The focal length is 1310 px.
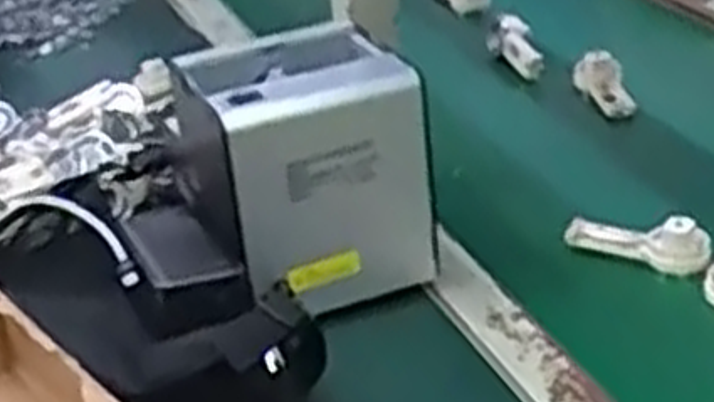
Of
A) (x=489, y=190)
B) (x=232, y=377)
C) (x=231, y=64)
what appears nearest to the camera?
(x=232, y=377)

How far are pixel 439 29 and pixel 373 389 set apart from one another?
695mm

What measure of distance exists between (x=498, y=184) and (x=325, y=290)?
0.243 meters

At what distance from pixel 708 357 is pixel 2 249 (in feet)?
1.536

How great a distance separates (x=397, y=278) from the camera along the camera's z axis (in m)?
0.834

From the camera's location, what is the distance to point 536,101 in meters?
1.201

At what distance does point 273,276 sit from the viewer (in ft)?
2.620

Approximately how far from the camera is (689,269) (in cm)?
86.2

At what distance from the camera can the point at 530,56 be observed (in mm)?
1235

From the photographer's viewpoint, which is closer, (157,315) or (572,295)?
(157,315)

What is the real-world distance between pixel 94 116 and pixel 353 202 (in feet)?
1.275

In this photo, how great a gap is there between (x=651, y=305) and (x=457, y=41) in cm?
53.0

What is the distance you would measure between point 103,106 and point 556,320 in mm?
442

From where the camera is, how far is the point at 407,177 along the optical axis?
808 mm

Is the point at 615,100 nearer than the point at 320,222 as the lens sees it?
No

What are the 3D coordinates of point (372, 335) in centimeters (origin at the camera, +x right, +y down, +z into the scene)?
(0.9, 8.1, 79.7)

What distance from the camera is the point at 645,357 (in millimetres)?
842

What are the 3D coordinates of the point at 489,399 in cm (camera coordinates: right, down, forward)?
(7.3, 11.0, 73.0)

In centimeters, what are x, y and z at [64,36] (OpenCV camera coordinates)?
(-31.4, -17.7, 139.5)

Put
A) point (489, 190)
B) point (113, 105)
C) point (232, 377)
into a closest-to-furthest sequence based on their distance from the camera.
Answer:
1. point (232, 377)
2. point (489, 190)
3. point (113, 105)

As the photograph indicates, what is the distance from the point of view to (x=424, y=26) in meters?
1.374

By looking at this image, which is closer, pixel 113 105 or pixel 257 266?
pixel 257 266

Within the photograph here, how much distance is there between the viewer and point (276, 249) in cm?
78.7
